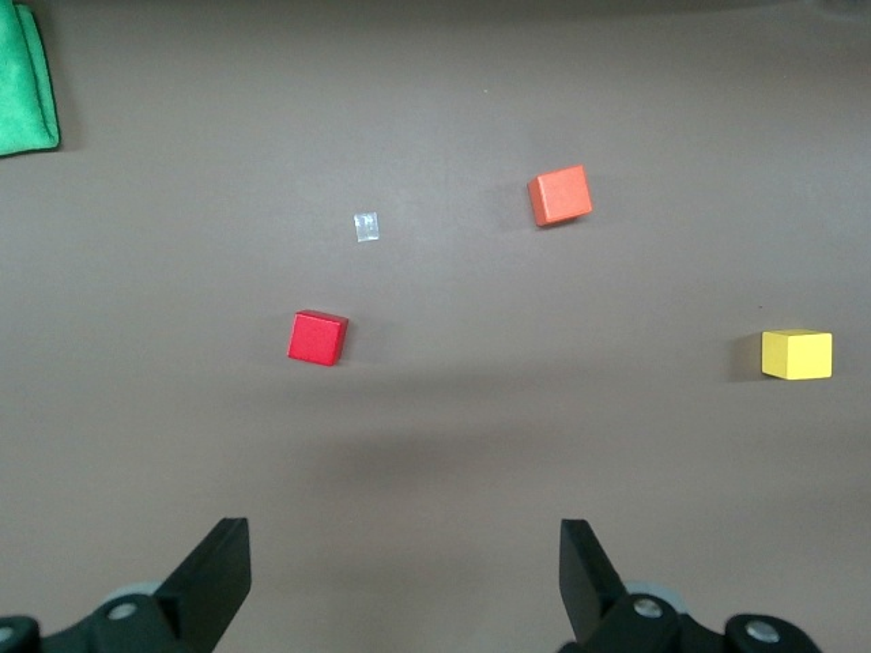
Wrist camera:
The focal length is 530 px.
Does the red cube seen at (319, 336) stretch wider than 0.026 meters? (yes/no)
Yes
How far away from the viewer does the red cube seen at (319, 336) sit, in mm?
547
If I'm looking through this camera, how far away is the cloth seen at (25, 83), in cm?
54.2
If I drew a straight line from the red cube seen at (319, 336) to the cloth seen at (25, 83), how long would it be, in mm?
400
